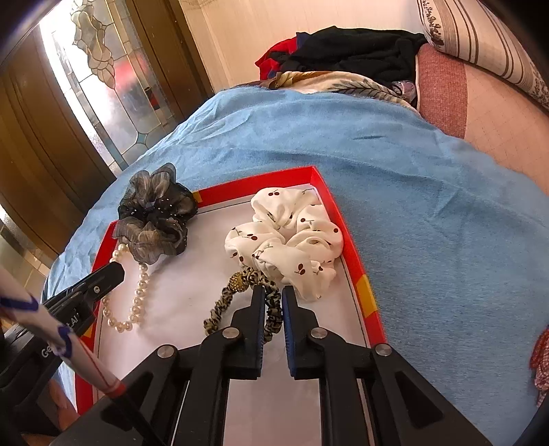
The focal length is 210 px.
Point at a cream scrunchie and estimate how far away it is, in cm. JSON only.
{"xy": [292, 242], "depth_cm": 14.4}
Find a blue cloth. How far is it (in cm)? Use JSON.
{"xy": [450, 233], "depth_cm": 15.0}
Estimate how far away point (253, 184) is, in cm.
20.9
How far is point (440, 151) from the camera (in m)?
0.222
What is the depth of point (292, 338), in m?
0.074
